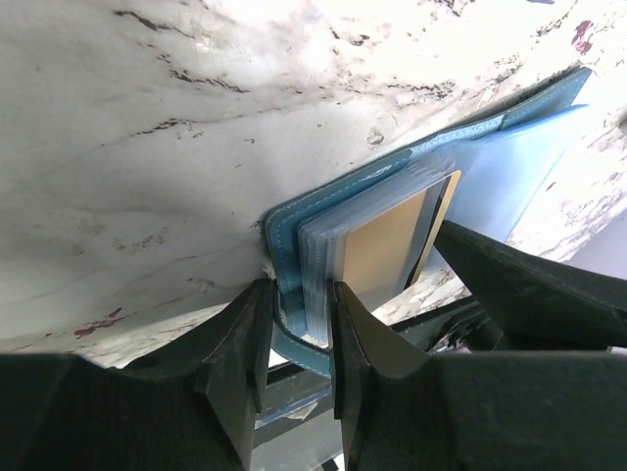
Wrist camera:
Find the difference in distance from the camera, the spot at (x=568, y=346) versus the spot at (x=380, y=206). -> 1.9 inches.
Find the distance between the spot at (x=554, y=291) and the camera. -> 6.3 inches.
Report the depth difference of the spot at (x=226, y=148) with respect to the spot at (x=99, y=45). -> 1.2 inches.
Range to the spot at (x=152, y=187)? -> 3.6 inches.
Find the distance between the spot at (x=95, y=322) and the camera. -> 4.4 inches.
